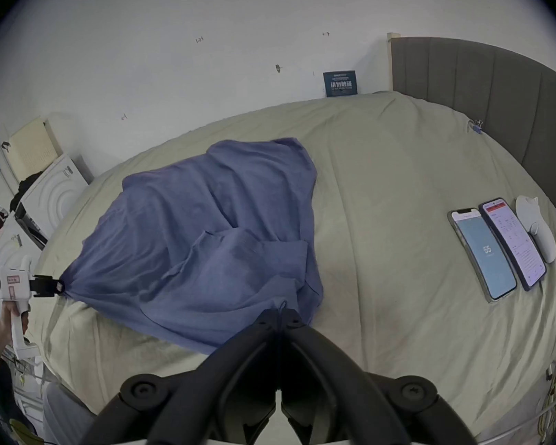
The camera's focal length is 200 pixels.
the spot at 413,286 or the spot at 129,137 nearer to camera Answer: spot at 413,286
From where this photo was taken, how far away is the spot at 337,113, in cm? Answer: 54
Tell me if the spot at 331,270 is nearer to the camera than 44 cm. Answer yes or no. Answer: yes
Camera-to-spot at 385,225 range, in cm? Answer: 23
So which is further, the spot at 148,148 or the spot at 248,95? Answer: spot at 148,148
